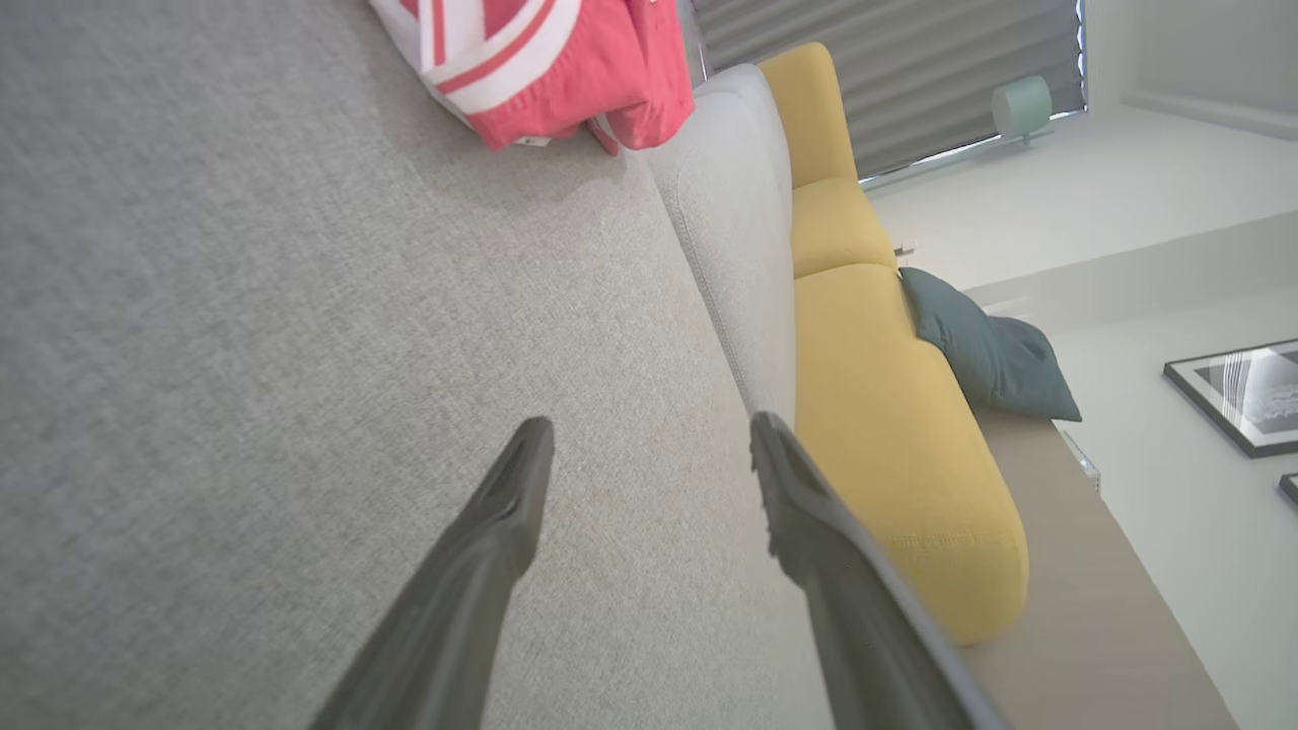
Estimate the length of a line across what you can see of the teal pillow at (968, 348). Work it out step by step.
Actual size: about 43.6 cm
Edge pixels: (911, 320), (1075, 402)
Size in pixels = sqrt((1075 - 911)^2 + (402 - 320)^2) = 183 px
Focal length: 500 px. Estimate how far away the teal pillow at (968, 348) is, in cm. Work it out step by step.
Distance from the camera = focal length * actual size / size in pixels = 500 * 43.6 / 183 = 119.1 cm
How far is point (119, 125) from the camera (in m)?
0.094
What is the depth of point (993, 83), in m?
2.954
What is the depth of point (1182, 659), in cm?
70.9
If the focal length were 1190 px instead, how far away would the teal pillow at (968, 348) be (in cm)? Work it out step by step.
Distance from the camera = focal length * actual size / size in pixels = 1190 * 43.6 / 183 = 283.5 cm
